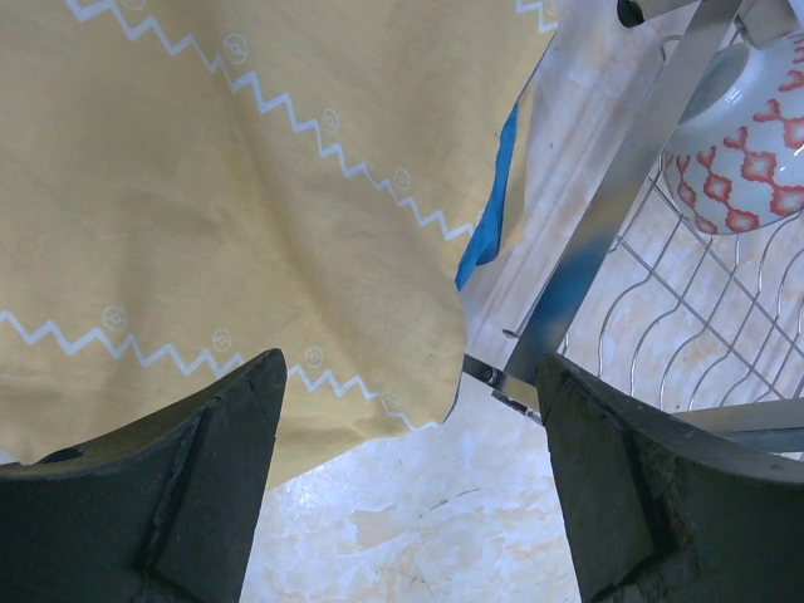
Q1. How far does the yellow cloth @ (239,179) sit to either side of the jaws?
A1. 8.1 cm left

Q2. Determine if the end effector, advanced 5 cm along its pointing direction, would still be short of the yellow cloth @ (239,179). Yes or no?
A2. Yes

